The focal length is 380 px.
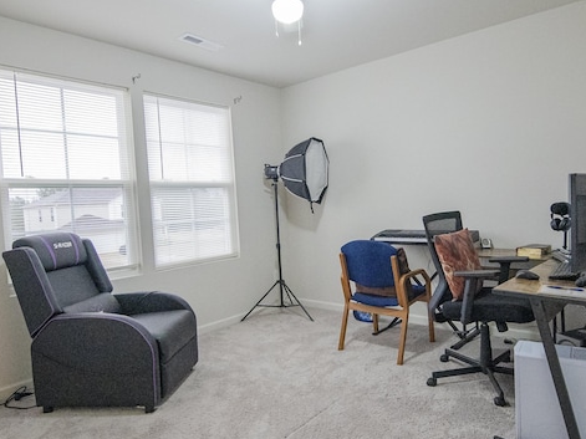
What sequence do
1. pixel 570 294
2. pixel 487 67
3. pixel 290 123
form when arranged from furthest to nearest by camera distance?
pixel 290 123, pixel 487 67, pixel 570 294

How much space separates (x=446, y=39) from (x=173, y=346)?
3414 mm

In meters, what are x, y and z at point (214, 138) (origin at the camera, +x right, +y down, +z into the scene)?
(-0.84, -0.89, 4.31)

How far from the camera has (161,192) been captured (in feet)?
12.7

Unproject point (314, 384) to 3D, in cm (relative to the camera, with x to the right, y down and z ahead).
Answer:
(16, 115, 269)

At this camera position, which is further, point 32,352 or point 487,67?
point 487,67

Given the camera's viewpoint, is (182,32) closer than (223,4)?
No

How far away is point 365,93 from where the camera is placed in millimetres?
4057

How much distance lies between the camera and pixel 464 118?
11.0 feet

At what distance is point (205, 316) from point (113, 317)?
1.62 m

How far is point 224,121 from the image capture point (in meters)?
4.38

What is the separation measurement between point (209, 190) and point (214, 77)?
4.01 feet

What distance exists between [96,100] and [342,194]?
2.53 metres

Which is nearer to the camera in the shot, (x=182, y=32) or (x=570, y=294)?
(x=570, y=294)

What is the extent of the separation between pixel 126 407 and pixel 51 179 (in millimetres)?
1824

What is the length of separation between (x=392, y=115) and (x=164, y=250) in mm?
2645

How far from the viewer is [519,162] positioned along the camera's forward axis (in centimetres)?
306

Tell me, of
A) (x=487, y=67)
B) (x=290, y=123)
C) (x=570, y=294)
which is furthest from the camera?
(x=290, y=123)

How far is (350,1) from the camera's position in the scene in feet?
8.80

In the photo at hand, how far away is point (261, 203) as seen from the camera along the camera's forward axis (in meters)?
4.68

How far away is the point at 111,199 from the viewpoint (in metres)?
3.56

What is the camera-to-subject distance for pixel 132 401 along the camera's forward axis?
99.8 inches

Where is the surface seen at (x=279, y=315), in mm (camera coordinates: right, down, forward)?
(-142, 1098, 4473)
